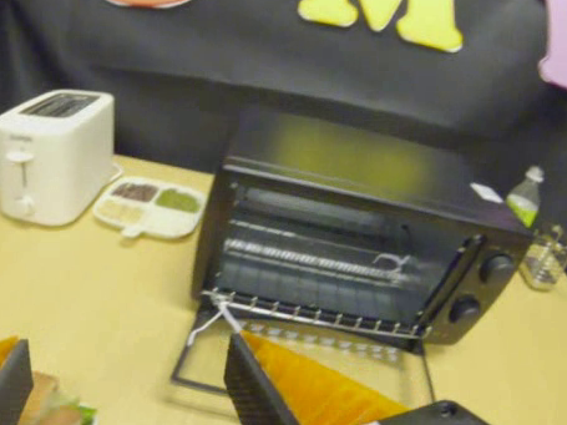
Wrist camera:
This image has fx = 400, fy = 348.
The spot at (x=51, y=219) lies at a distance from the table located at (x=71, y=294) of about 5.9 in.
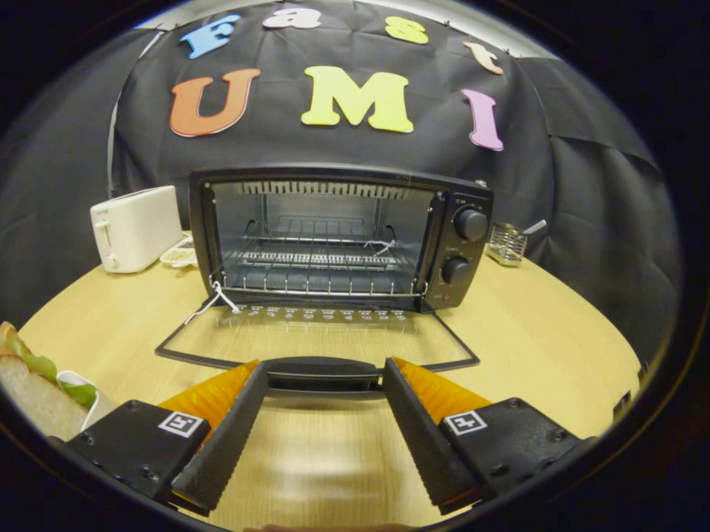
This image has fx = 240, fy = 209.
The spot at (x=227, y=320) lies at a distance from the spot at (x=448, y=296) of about 11.5 in.
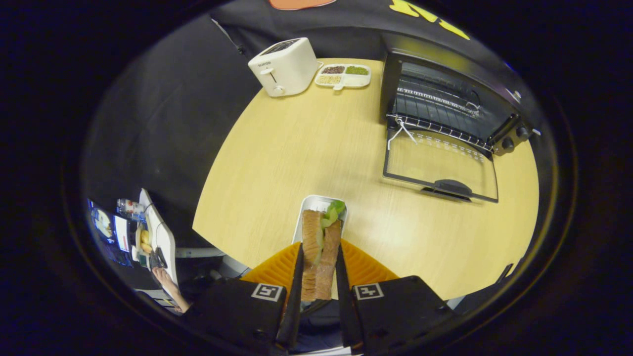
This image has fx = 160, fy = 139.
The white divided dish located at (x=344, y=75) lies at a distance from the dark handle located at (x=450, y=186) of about 17.6 in.
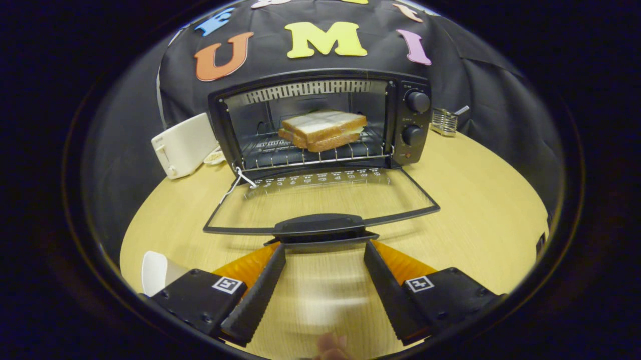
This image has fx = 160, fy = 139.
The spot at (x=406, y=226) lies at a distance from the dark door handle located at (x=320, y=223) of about 4.7 in.
